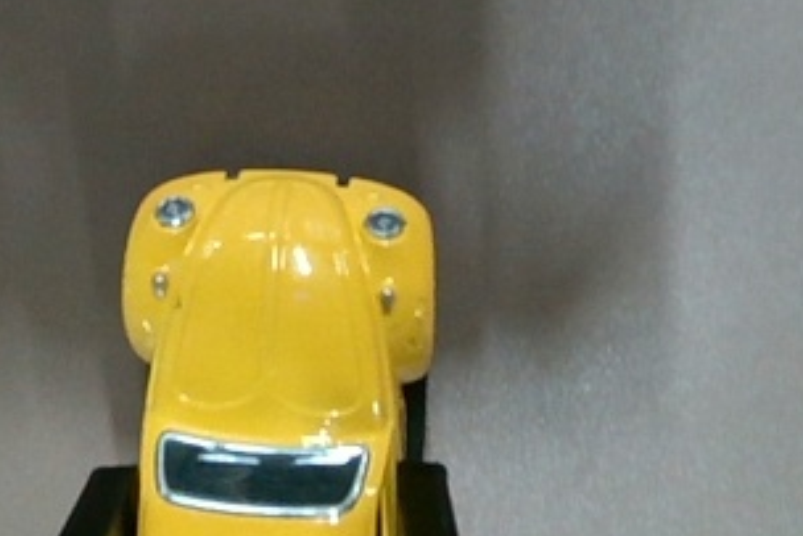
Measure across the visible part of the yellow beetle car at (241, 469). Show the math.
True size ~ 3.3 cm
Endpoints: (143, 469), (392, 469)
Size in pixels = 392 - 143 = 249 px
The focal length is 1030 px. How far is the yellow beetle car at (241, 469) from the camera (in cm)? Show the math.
Depth = focal length * true size / size in pixels = 1030 * 3.3 / 249 = 13.7 cm
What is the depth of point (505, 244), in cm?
15.7
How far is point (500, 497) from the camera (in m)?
0.166
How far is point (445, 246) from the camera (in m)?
0.159
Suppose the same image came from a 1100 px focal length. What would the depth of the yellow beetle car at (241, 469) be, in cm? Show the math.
Depth = focal length * true size / size in pixels = 1100 * 3.3 / 249 = 14.6 cm
